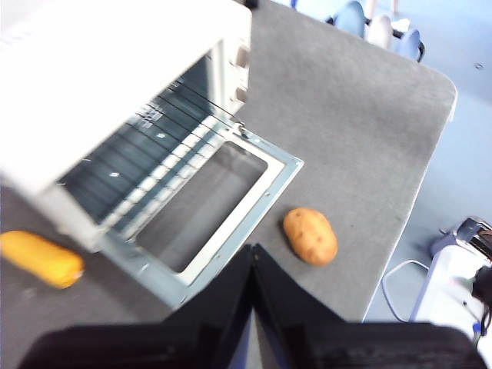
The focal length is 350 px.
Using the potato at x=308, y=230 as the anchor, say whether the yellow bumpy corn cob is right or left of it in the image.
left

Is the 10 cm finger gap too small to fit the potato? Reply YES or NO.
NO.

